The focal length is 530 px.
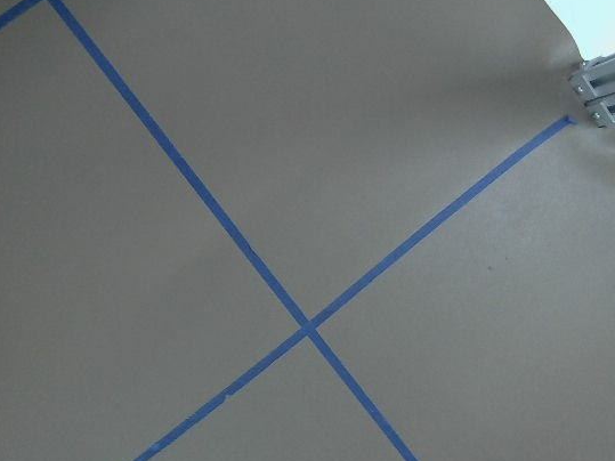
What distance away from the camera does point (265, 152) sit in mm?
517

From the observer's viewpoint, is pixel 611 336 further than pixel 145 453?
Yes

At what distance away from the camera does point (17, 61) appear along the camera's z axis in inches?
18.76

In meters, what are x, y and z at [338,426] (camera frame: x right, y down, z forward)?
(0.031, 0.197, 0.531)

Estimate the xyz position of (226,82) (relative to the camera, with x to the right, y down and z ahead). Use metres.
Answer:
(-0.078, -0.142, 0.510)

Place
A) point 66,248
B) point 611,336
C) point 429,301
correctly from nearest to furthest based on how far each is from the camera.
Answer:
point 66,248 < point 429,301 < point 611,336

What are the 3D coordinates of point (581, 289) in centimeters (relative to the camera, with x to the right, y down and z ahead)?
(29.2, 6.3, 57.6)

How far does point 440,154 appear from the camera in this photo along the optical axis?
548mm

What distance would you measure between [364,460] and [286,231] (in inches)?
9.67

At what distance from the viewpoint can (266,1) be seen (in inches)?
20.33

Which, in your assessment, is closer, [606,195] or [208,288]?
[208,288]

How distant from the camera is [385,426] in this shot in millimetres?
539

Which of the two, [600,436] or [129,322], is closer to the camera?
[129,322]

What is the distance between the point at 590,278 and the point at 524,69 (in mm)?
233

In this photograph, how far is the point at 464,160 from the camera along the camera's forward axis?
55.2 centimetres

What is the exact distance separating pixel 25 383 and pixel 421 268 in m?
0.396

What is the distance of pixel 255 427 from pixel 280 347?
0.269 feet

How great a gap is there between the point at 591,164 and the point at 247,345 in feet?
1.338

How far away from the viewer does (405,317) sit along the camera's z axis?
54.2 cm

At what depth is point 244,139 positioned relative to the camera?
0.513m

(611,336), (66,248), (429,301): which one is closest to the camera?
(66,248)

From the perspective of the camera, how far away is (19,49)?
47.7 cm

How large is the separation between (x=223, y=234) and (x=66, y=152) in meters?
0.162
